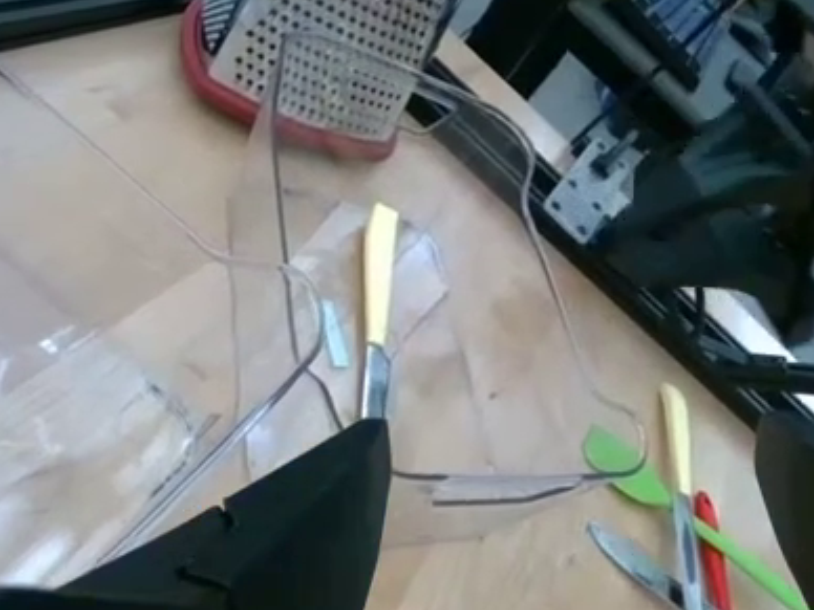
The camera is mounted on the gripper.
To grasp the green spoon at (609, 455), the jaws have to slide right.
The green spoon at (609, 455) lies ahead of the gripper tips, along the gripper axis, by 31.1 cm.
